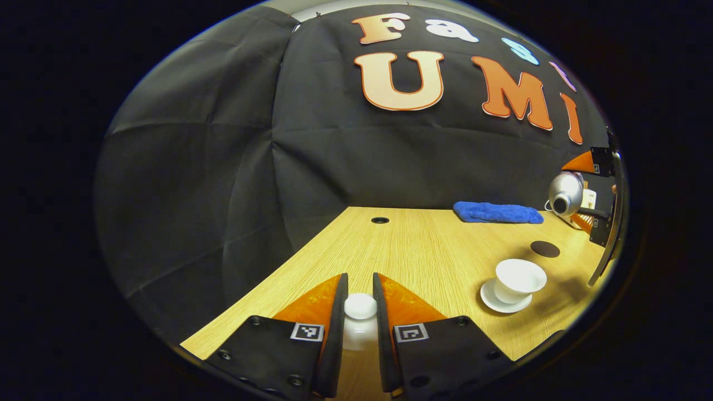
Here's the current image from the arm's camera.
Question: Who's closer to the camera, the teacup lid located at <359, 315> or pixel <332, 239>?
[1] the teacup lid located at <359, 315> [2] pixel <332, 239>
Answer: [1]

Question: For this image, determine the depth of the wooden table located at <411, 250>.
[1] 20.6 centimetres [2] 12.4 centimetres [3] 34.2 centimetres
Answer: [3]

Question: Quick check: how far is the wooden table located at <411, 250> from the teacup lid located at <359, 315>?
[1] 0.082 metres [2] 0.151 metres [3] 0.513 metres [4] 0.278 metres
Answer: [4]

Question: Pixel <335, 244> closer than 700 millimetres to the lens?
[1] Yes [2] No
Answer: [1]

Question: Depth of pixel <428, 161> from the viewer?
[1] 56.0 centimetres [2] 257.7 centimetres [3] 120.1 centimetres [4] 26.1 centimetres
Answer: [1]

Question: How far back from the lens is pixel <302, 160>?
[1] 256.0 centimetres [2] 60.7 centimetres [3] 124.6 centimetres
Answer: [2]

